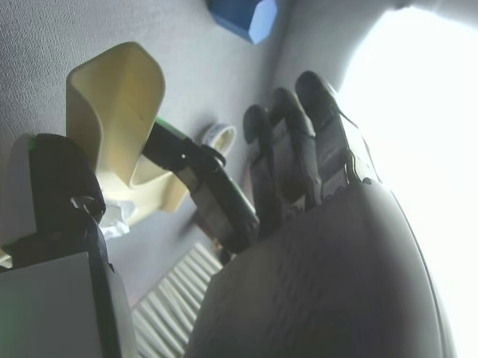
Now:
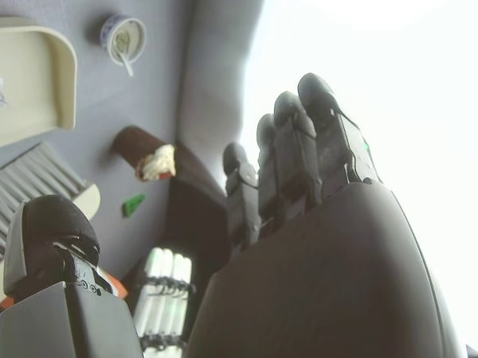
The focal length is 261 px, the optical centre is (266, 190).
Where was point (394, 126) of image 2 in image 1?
[461, 205]
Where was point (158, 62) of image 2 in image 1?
[236, 148]
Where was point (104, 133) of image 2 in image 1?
[189, 209]
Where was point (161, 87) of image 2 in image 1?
[234, 165]
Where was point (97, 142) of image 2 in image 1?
[183, 217]
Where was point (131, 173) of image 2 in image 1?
[200, 236]
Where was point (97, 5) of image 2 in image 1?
[204, 120]
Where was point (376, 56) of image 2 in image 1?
[442, 147]
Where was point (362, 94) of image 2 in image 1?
[428, 176]
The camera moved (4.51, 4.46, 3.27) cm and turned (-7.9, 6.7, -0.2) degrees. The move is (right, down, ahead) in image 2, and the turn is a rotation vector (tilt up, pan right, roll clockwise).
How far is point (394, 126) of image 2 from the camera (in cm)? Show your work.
In image 1: (461, 205)
Lens distortion: small
Corrected for the turn = (461, 205) rotated by (7.9, -6.7, 0.2) degrees = (417, 170)
Shift in y = 170 - 126 = 44 px
Pixels from centre = 170 - 190 = -20 px
Depth = (focal length * move down - pixels from centre * move ahead) / shift = (261 * 4.46 - (-20) * 3.27) / 44 = (1164.06 - (-65.4)) / 44 = 1229.46 / 44 = 27.9 cm
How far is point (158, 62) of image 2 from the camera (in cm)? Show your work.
In image 1: (236, 148)
Lens distortion: small
Corrected for the turn = (236, 148) rotated by (7.9, -6.7, 0.2) degrees = (203, 108)
Shift in y = 108 - 62 = 46 px
Pixels from centre = 108 - 190 = -82 px
Depth = (focal length * move down - pixels from centre * move ahead) / shift = (261 * 4.46 - (-82) * 3.27) / 46 = (1164.06 - (-268.14)) / 46 = 1432.2 / 46 = 31.1 cm
